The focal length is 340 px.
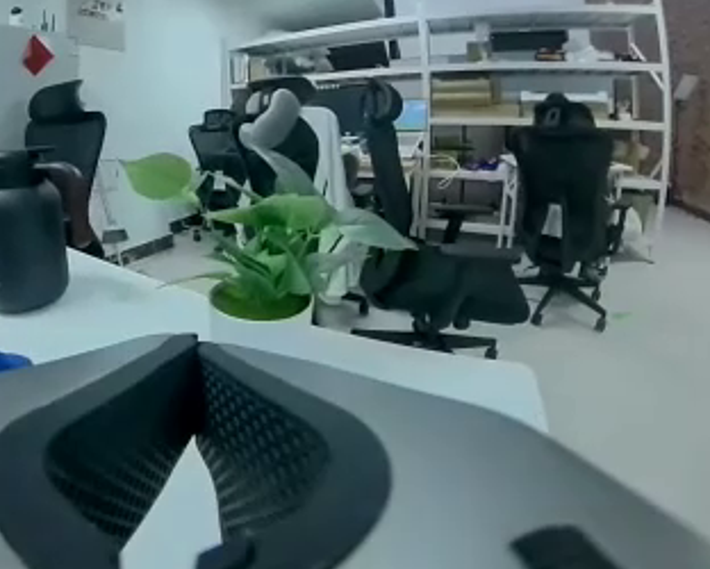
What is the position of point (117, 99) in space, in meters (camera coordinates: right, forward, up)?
(-1.498, 1.630, 1.170)

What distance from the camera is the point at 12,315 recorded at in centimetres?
30.8

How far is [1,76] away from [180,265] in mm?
1695

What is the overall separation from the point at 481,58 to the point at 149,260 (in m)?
3.039

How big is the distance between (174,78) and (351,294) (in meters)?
2.250

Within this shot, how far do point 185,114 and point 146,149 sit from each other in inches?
26.26

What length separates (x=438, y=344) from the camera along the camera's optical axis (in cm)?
152.1

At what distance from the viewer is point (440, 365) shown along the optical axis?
1.276 feet

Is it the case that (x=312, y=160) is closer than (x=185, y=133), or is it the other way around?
(x=312, y=160)

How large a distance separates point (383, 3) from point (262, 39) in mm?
1712

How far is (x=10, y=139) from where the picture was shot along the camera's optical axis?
2.833ft

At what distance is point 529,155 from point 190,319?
70.57 inches

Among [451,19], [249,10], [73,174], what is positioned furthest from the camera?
[249,10]

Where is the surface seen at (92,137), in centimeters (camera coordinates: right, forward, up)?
(-92.1, 90.1, 49.2)

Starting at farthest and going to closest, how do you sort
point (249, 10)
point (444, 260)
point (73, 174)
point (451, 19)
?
1. point (249, 10)
2. point (451, 19)
3. point (444, 260)
4. point (73, 174)

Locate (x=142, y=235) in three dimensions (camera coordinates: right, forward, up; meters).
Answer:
(-1.570, 2.253, 0.298)

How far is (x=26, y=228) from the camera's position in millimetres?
280

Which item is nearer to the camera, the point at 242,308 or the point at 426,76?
the point at 242,308

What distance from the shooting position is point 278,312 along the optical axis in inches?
12.30

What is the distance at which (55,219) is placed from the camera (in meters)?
0.321

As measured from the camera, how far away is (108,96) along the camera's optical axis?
155.5 cm

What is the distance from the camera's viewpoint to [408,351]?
408 millimetres

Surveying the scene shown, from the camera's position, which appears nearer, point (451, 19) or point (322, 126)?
point (322, 126)
